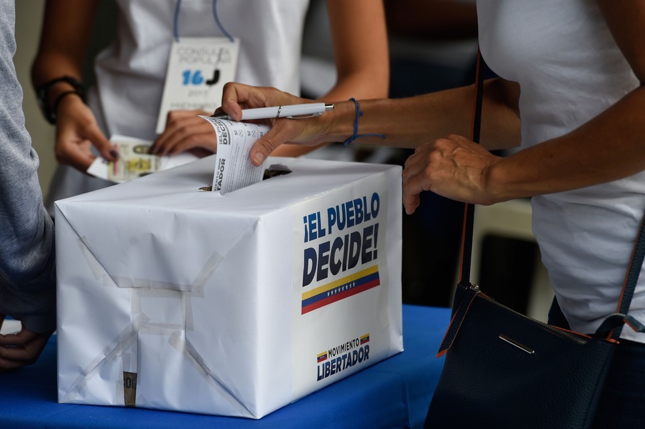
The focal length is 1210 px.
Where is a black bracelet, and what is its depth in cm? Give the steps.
Location: (46, 95)
Edge pixels: (40, 107), (78, 81)
Apparent span = √((78 - 40)² + (107 - 81)²) = 46 px
Real span ≈ 6.6 cm
Distance = focal length × real span / apparent span = 1210 × 6.6 / 46 = 173.6 cm
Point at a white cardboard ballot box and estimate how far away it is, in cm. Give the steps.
Location: (226, 286)
Edge pixels: (58, 320), (399, 255)
Apparent span = √((399 - 58)² + (320 - 255)²) = 347 px
Real span ≈ 33.1 cm
Distance = focal length × real span / apparent span = 1210 × 33.1 / 347 = 115.4 cm
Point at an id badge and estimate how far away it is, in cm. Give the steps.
Location: (197, 74)
Edge pixels: (156, 133), (227, 38)
Apparent span = √((227 - 156)² + (133 - 38)²) = 119 px
Real span ≈ 15.9 cm
Distance = focal length × real span / apparent span = 1210 × 15.9 / 119 = 161.7 cm
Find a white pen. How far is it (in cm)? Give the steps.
Location: (281, 112)
Edge pixels: (212, 117), (332, 108)
Apparent span = √((332 - 212)² + (117 - 108)²) = 120 px
Real span ≈ 13.0 cm
Distance = focal length × real span / apparent span = 1210 × 13.0 / 120 = 131.1 cm
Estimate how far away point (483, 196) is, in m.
1.143
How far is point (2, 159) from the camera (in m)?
1.097
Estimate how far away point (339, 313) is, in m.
1.221
